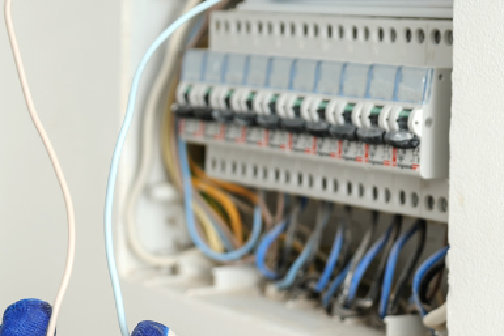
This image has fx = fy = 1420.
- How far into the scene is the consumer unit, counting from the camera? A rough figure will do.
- Roughly 942 millimetres
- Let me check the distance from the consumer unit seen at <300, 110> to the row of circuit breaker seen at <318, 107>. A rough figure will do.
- Roughly 16 millimetres
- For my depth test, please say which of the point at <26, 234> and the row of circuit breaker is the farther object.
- The point at <26, 234>
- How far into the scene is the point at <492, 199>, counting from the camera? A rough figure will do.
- Roughly 812 millimetres
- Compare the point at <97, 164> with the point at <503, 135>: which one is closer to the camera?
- The point at <503, 135>
